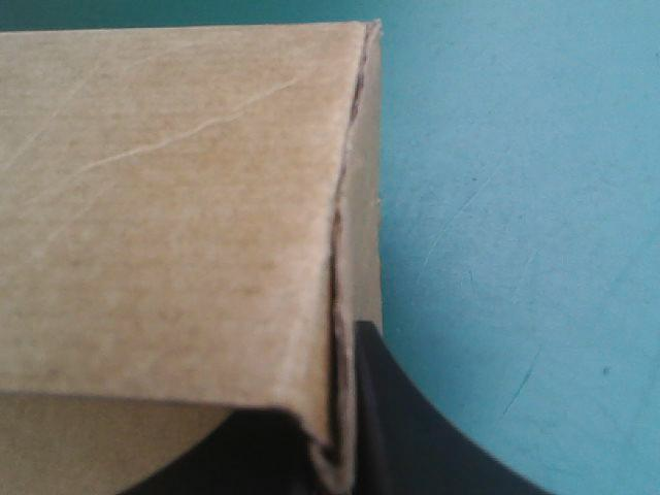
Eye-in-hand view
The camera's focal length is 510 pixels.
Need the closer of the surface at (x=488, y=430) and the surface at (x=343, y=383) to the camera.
the surface at (x=343, y=383)
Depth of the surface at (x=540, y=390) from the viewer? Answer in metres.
0.257 m
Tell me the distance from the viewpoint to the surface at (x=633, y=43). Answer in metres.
0.277 m
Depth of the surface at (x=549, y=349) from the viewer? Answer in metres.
0.259 m
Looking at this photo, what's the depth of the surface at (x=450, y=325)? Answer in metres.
0.269 m
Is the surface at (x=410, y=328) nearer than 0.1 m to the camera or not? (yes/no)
no
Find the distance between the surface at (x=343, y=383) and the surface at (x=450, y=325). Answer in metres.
0.190 m
